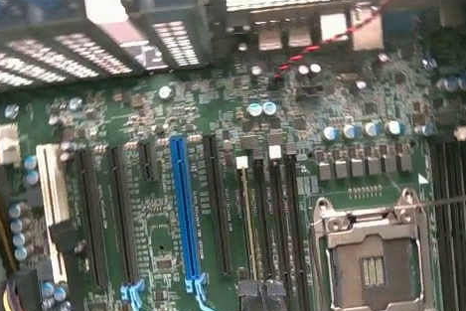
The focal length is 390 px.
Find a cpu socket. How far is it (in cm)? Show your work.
Location: (377, 263)
Endpoints: (327, 271), (429, 262)
Size in pixels = √((429 - 327)² + (271 - 262)²) = 102 px
Actual size ≈ 6.8 cm
Depth = focal length × actual size / size in pixels = 390 × 6.8 / 102 = 26.0 cm
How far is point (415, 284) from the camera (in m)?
0.255
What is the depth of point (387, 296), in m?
0.254
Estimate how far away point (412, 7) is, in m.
0.231
